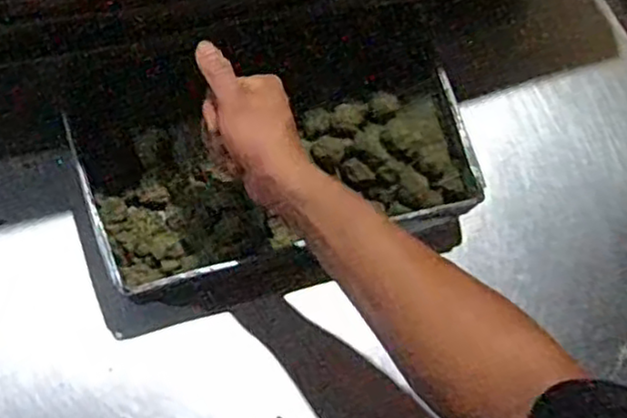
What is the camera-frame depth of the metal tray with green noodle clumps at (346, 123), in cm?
66.6
